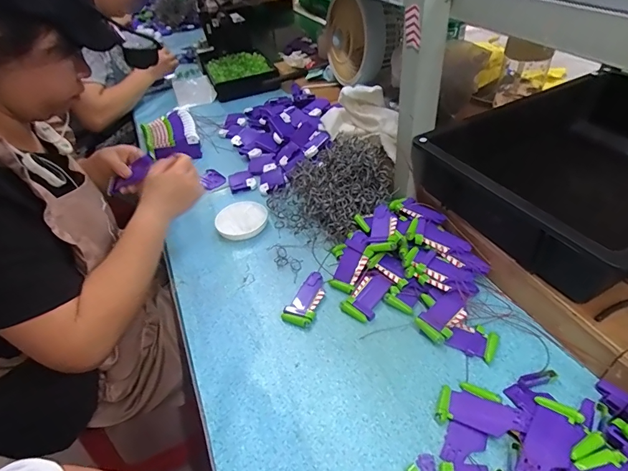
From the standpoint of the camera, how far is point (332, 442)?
16.49 inches

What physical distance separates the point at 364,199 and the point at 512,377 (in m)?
0.335

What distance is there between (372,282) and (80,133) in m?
1.015

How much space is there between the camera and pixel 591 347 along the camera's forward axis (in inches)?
17.27

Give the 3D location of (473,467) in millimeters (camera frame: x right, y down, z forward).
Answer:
(156, 227, 381)

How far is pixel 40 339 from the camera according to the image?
0.498 meters

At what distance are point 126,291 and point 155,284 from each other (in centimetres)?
16.0

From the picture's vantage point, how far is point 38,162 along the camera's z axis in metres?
0.553

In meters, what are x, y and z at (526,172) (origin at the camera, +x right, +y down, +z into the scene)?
(0.420, -0.125, 0.770)

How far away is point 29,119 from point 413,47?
1.793 feet

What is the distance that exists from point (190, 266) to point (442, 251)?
393 mm

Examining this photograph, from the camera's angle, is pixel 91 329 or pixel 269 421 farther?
pixel 91 329

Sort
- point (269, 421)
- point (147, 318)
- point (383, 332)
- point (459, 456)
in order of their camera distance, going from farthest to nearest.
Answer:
point (147, 318)
point (383, 332)
point (269, 421)
point (459, 456)

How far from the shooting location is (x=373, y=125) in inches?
29.36

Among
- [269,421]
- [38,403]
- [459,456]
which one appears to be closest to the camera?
[459,456]

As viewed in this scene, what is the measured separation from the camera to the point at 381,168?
0.692 metres

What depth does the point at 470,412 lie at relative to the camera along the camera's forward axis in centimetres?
41.8

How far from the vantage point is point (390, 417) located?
1.419 feet

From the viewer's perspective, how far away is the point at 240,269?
62.0cm

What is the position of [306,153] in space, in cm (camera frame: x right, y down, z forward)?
(-1.5, -16.9, 80.5)

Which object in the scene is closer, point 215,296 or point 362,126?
point 215,296

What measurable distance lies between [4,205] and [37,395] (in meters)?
0.456

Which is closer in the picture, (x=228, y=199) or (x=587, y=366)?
(x=587, y=366)
